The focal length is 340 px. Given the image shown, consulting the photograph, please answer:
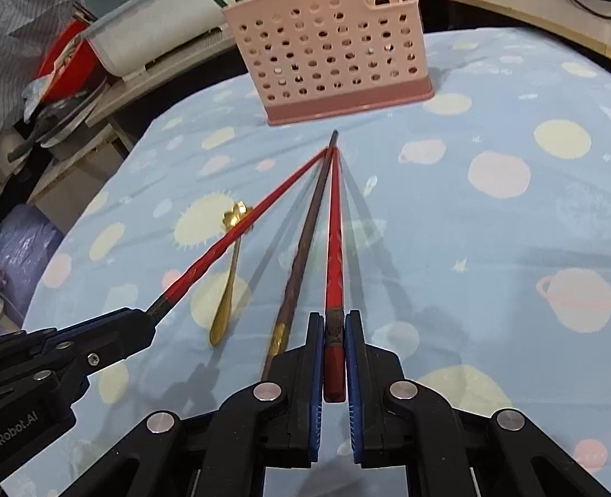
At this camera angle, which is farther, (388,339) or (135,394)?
(135,394)

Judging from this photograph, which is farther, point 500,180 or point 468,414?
point 500,180

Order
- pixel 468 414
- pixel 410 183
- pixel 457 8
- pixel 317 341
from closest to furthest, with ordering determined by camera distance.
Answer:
pixel 468 414 < pixel 317 341 < pixel 410 183 < pixel 457 8

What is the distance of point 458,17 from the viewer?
0.603 m

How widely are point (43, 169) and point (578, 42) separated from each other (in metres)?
1.350

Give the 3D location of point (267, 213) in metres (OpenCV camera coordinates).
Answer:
(-0.030, -0.027, 0.272)

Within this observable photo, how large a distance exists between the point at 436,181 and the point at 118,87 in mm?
789

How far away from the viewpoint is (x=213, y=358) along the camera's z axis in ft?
0.661

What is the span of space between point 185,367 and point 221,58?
661 mm

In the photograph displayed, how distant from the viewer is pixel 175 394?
0.193m

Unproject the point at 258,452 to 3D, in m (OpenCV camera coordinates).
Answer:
(-0.011, 0.044, 0.065)

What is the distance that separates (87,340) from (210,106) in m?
0.458

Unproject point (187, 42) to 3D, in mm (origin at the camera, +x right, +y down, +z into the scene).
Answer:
(-290, -478, 677)

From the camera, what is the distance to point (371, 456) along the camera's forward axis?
66mm

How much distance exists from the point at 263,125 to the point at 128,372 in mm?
293

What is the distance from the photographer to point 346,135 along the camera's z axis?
0.308m

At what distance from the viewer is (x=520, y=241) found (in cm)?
17.9

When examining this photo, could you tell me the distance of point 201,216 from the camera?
30.2cm

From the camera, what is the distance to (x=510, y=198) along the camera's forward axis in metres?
0.200

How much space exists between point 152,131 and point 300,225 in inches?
16.30

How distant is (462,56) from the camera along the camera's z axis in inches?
14.14

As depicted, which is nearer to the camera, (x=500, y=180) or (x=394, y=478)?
(x=394, y=478)

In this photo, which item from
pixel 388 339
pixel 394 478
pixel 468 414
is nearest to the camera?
pixel 468 414
